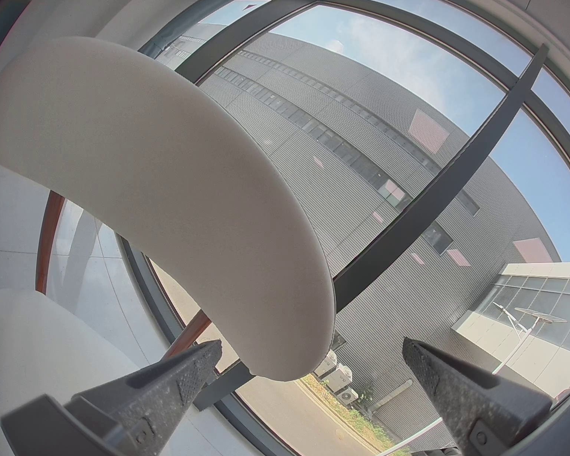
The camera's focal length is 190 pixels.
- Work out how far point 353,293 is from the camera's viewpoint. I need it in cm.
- 44.2 cm
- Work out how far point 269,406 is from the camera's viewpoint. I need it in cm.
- 59.8 cm
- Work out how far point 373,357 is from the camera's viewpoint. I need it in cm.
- 58.2 cm
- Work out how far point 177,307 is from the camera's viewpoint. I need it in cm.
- 80.4 cm
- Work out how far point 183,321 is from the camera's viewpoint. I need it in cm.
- 78.2 cm
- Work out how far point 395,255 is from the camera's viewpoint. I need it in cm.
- 42.1 cm
